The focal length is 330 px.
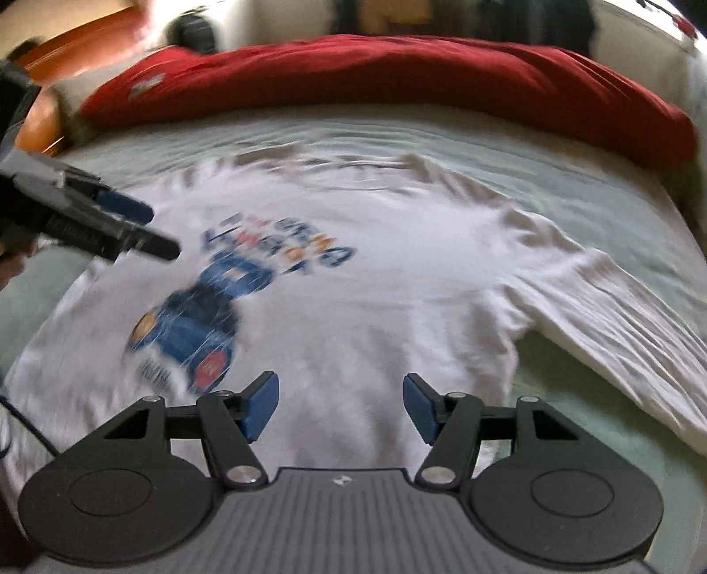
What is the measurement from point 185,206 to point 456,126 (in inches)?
15.16

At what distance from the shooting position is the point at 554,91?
0.384 metres

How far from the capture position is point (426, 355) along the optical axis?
18.4 centimetres

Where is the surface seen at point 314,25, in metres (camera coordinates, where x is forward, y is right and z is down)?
(1.671, -0.192, -1.943)

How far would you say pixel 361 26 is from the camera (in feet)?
4.023

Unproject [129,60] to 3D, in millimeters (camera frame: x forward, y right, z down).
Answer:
(963, -991, -1136)

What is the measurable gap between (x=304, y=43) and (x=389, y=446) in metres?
0.944

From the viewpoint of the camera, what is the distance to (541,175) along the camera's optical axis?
1.059ft

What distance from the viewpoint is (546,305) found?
19.0 centimetres

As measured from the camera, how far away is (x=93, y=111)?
800 mm

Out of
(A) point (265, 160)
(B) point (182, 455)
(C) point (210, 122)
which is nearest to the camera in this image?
(B) point (182, 455)

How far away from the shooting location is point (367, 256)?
24.0 cm

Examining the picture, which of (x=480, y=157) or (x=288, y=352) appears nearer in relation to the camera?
(x=288, y=352)

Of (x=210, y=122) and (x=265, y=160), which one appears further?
(x=210, y=122)

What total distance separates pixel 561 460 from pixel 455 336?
14.0 centimetres

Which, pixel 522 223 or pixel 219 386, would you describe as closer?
pixel 219 386

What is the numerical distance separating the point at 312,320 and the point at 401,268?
0.241 ft

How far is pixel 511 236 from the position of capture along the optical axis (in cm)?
24.8

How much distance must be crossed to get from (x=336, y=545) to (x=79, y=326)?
309 mm

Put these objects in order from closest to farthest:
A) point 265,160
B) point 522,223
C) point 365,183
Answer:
point 522,223 → point 365,183 → point 265,160

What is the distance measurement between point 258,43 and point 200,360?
2704mm

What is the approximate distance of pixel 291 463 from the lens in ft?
0.513

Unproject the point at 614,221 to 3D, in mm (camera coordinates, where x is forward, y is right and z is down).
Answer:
(263, 302, -92)
